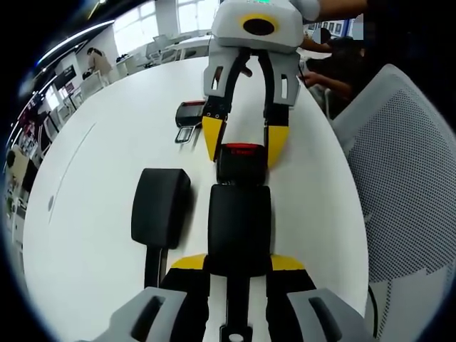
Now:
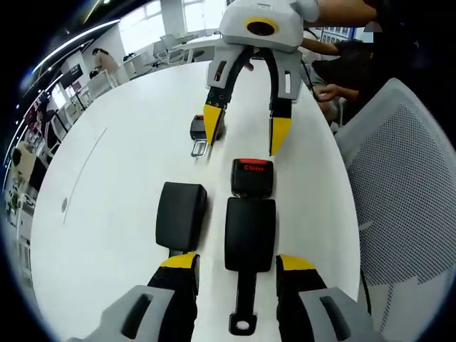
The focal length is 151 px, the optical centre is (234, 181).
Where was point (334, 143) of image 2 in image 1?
[330, 131]
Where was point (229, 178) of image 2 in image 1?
[215, 165]
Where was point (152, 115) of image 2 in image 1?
[138, 108]
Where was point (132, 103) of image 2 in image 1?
[120, 99]
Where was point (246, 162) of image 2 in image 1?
[233, 147]
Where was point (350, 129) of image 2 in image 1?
[346, 115]
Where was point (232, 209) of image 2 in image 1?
[218, 196]
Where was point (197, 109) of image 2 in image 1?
[185, 98]
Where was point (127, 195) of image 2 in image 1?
[107, 188]
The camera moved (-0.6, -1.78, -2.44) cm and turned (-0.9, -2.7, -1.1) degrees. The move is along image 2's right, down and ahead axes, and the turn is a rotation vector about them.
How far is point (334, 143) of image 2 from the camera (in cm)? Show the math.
In image 1: (330, 131)
Lens distortion: too large to triangulate
Estimated depth ≈ 23.0 cm
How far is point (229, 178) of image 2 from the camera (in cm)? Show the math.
In image 1: (215, 165)
Lens distortion: small
Corrected for the turn = (215, 165) rotated by (0.9, 2.7, 1.1) degrees = (222, 162)
Parallax in y = 162 - 178 = -16 px
Pixels from centre = 162 - 181 = -19 px
Depth = (focal length × move down - pixels from centre × move ahead) / parallax = (151 × (-1.78) - (-19) × (-2.44)) / (-16) = (-268.78 - 46.36) / (-16) = -315.14 / (-16) = 19.7 cm
